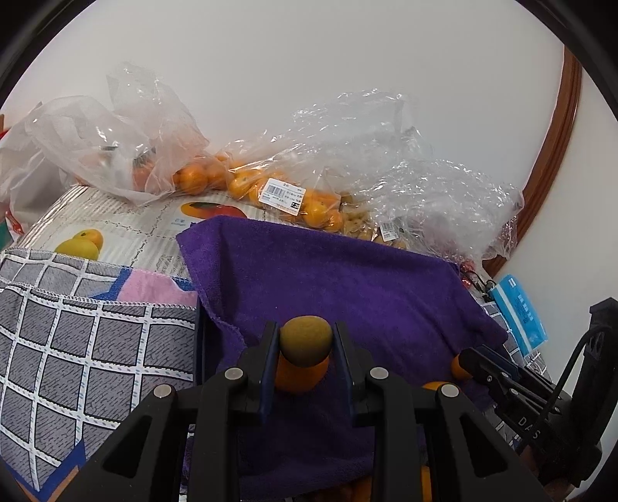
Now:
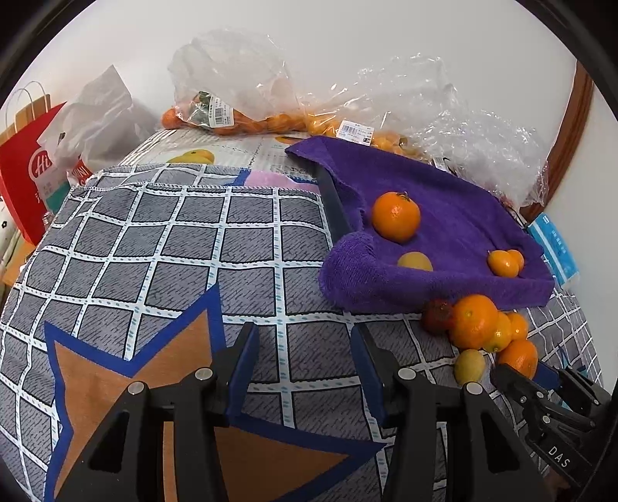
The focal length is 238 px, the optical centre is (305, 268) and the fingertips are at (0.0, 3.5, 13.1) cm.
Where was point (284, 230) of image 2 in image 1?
[145, 382]
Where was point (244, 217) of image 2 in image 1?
[108, 353]
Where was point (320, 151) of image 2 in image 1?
[205, 252]
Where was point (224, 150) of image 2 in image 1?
[116, 230]
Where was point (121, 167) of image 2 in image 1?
[19, 250]
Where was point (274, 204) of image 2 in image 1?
[142, 335]
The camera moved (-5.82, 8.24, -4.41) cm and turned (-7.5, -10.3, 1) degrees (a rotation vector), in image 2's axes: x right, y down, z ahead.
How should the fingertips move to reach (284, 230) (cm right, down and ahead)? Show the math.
Same point in image 1: (145, 382)
Lens distortion: too large to triangulate
Estimated depth ≈ 17.4 cm
Right of the camera = (x - centre x) · depth / focal length = (284 - 305) · 17.4 / 238 = -1.5 cm
Down from the camera = (y - centre y) · depth / focal length = (230 - 268) · 17.4 / 238 = -2.8 cm
From the fingertips = (right, down, depth) - fingertips = (-1.5, -2.8, 17.4) - (0.0, 3.5, 13.1) = (-1.5, -6.3, 4.3) cm
Between the fingers? no
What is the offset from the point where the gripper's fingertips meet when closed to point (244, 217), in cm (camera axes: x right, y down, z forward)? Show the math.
Same point in image 1: (108, 353)
Lens distortion: too large to triangulate
Estimated depth ≈ 17.9 cm
Right of the camera ≈ -4.8 cm
Down from the camera ≈ -4.0 cm
From the fingertips = (right, down, depth) - fingertips = (-4.8, -4.0, 17.9) - (0.0, 3.5, 13.1) = (-4.8, -7.5, 4.8) cm
Between the fingers? no
